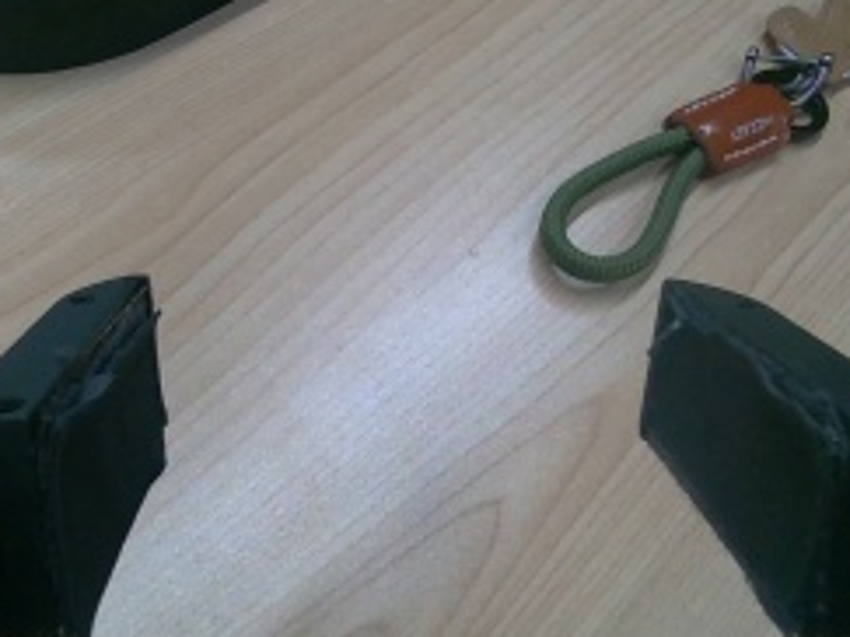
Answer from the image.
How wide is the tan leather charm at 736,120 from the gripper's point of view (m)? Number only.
0.02
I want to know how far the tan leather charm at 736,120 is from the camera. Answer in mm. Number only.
227
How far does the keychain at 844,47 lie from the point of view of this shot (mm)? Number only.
263
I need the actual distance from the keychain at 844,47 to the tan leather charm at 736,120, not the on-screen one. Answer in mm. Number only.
76
